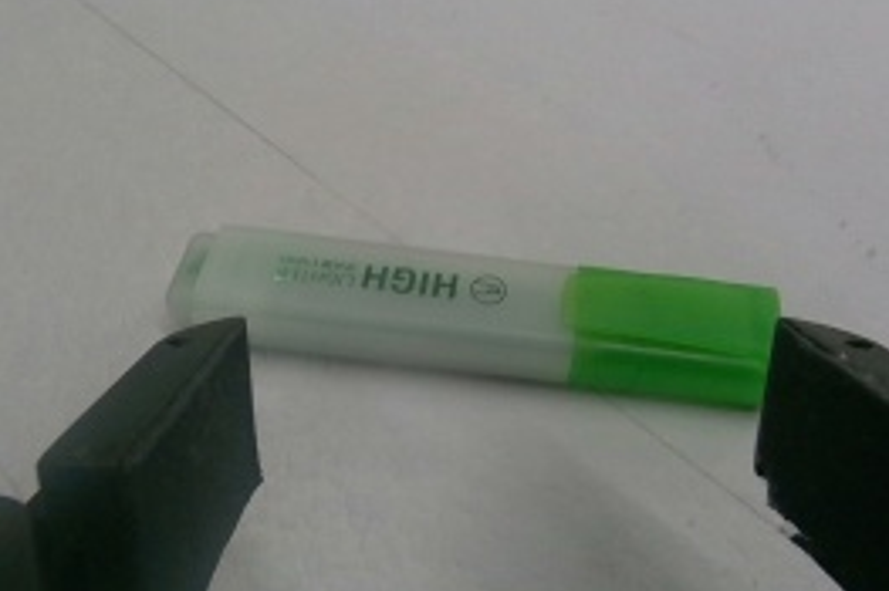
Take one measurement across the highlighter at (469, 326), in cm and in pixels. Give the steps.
Physical span ≈ 2.4 cm
Endpoints: (464, 372), (479, 255)
Span in the image = √((479 − 464)² + (372 − 255)²) = 118 px
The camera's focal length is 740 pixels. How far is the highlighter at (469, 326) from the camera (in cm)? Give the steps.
Distance = focal length × physical span / span in the image = 740 × 2.4 / 118 = 15.1 cm
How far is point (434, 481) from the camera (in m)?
0.14
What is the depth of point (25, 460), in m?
0.14
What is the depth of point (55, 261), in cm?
17.0
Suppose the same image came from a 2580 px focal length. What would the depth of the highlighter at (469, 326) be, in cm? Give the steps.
Distance = focal length × physical span / span in the image = 2580 × 2.4 / 118 = 52.5 cm
